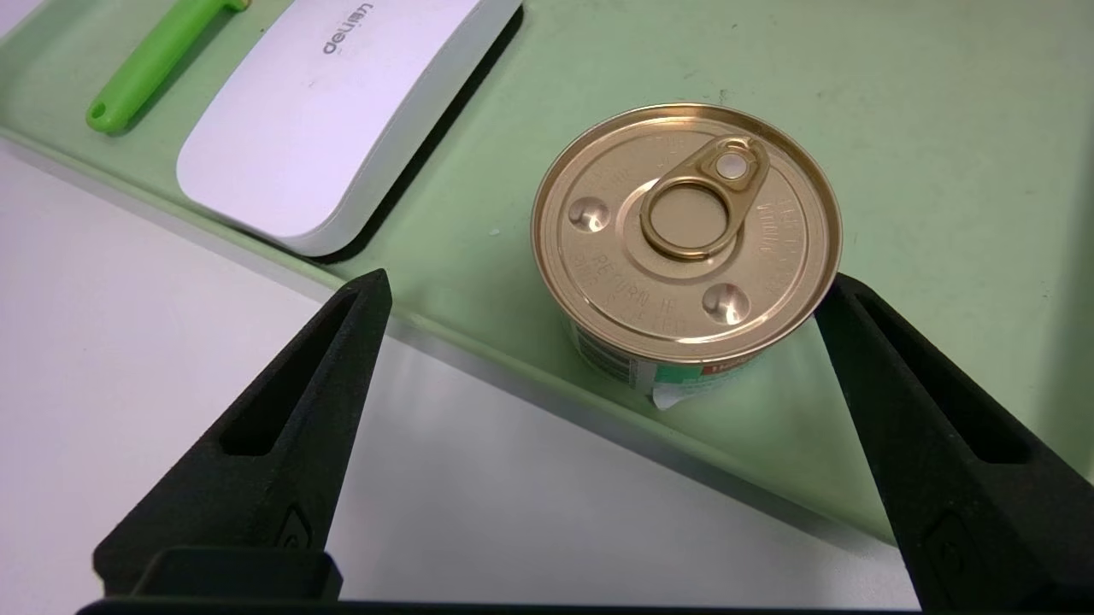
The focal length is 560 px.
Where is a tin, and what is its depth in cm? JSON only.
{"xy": [685, 235], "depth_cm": 11.3}
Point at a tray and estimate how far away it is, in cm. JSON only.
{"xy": [939, 129], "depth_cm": 16.5}
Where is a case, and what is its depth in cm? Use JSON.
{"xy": [332, 111], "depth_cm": 15.4}
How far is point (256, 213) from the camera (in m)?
0.15
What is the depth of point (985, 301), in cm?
14.2
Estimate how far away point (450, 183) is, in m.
0.18
